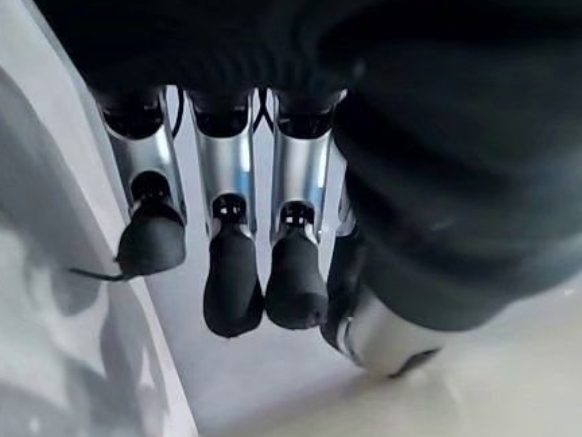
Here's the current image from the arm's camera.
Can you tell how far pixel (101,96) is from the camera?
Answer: 11.0 centimeters
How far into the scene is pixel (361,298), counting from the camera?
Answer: 11.4 centimeters
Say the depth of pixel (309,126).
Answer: 12.7 centimeters
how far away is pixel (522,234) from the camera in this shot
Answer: 7.3 centimeters
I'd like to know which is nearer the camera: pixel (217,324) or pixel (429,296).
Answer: pixel (429,296)
